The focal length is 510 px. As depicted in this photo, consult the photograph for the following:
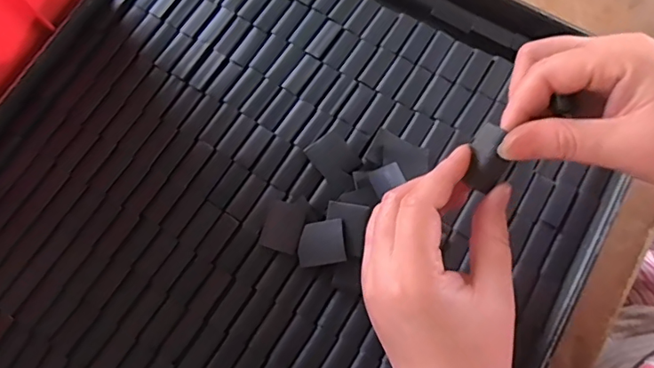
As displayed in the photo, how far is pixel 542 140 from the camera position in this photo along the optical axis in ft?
0.80

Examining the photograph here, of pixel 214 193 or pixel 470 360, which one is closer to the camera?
pixel 470 360

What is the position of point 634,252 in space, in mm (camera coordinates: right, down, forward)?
(215, 47, 356)

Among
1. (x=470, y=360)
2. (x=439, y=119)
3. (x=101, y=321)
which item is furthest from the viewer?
(x=439, y=119)

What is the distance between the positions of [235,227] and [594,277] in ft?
0.81

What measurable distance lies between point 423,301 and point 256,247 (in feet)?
0.44

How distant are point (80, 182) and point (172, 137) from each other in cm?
6.9

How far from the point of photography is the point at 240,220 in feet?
1.10

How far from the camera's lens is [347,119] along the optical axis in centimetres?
35.1

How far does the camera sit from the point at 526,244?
1.075ft

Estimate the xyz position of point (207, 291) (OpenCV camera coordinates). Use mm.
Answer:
(-75, 67, 319)

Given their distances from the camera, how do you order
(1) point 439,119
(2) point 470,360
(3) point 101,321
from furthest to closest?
(1) point 439,119 → (3) point 101,321 → (2) point 470,360

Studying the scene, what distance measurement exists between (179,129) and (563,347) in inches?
11.72

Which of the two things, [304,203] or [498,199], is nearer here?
[498,199]

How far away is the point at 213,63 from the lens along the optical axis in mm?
366

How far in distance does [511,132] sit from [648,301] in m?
0.29

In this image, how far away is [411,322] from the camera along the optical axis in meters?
0.23

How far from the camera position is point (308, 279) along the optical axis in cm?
32.2

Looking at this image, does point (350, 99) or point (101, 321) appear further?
point (350, 99)

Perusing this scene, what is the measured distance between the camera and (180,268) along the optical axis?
1.056ft

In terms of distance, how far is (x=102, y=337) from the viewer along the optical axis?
1.026 feet

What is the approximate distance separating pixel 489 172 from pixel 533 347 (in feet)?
0.40

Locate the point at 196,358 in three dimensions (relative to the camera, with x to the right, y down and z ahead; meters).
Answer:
(-0.080, 0.107, 0.313)
